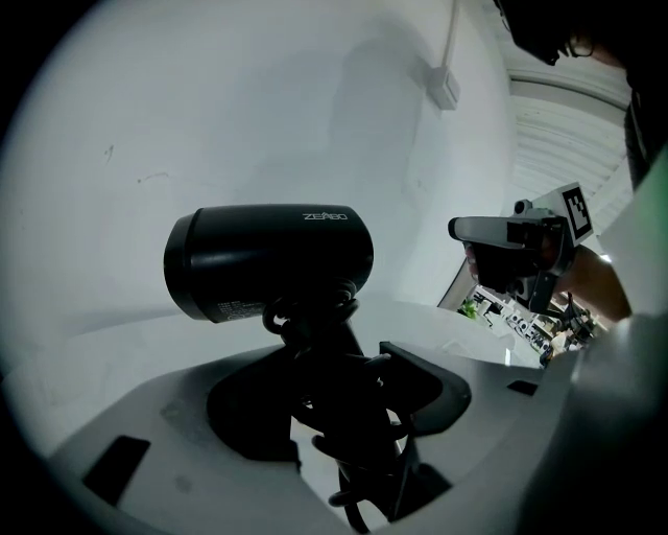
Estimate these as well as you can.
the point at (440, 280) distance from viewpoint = 82.9 cm
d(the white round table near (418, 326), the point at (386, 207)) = 30.7 cm
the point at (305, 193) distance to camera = 23.3 cm
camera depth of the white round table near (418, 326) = 36.8 cm
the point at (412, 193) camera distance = 35.0 cm
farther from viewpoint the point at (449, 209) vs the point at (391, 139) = the point at (449, 209)
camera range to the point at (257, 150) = 16.8 cm
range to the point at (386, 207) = 33.1 cm
